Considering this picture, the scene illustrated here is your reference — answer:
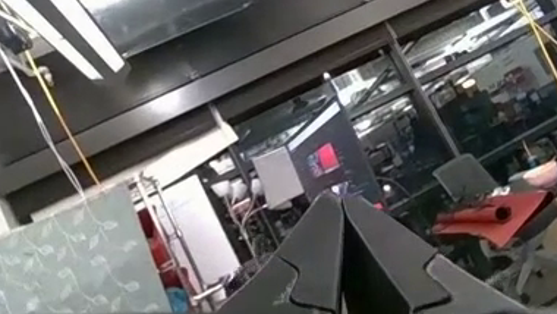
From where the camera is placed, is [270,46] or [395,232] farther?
[270,46]

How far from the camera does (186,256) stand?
267.5 cm

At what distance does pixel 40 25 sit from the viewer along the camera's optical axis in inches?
77.03

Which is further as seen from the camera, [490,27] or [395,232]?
[490,27]

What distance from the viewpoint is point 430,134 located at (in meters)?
3.666

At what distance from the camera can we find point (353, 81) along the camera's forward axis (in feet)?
12.229

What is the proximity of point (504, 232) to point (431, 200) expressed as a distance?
143.1 cm

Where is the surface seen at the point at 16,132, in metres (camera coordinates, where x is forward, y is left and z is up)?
(3.500, 1.881, 0.179)

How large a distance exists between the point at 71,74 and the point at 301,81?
5.675ft

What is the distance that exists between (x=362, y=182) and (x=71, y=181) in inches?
111.17

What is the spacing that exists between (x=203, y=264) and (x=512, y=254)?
2.139 metres

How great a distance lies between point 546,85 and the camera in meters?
3.741

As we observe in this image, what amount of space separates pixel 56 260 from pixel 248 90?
192.3cm

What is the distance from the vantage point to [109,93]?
11.765ft

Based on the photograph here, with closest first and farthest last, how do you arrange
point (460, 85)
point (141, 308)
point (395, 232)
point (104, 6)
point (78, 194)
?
1. point (395, 232)
2. point (141, 308)
3. point (104, 6)
4. point (78, 194)
5. point (460, 85)

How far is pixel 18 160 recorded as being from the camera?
11.353 ft

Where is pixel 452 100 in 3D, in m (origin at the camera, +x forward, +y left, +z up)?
(3.706, -1.388, 0.451)

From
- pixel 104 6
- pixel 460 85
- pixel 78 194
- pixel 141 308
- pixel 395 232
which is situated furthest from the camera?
pixel 460 85

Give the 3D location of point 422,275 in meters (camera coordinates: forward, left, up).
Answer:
(0.068, -0.021, -0.017)

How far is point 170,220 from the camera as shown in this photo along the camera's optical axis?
264.5 centimetres

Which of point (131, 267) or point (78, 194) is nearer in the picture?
point (131, 267)

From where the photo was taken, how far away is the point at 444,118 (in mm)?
3681

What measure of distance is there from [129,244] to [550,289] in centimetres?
260.9
